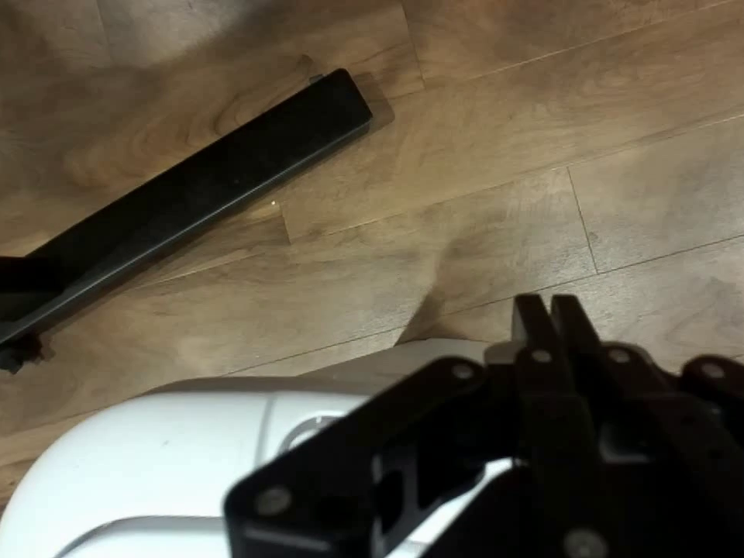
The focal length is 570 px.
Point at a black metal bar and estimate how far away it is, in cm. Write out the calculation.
Location: (167, 210)
Edges: (129, 193), (165, 252)
Apparent size = sqrt((165 - 129)^2 + (252 - 193)^2) = 69 px
Actual size: about 8.6 cm
Distance from the camera = focal length * actual size / apparent size = 570 * 8.6 / 69 = 71.0 cm
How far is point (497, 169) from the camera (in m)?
0.78
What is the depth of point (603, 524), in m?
0.07
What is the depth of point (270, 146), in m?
0.72
